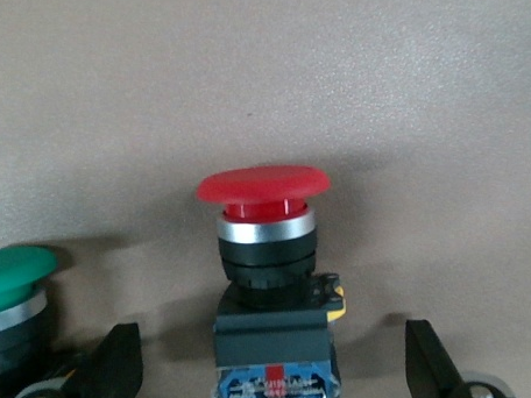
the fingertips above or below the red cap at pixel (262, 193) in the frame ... Below.
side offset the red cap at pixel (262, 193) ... Left 0.001 meters.
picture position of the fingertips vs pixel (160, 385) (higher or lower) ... Higher.
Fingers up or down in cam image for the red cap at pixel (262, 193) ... Up.
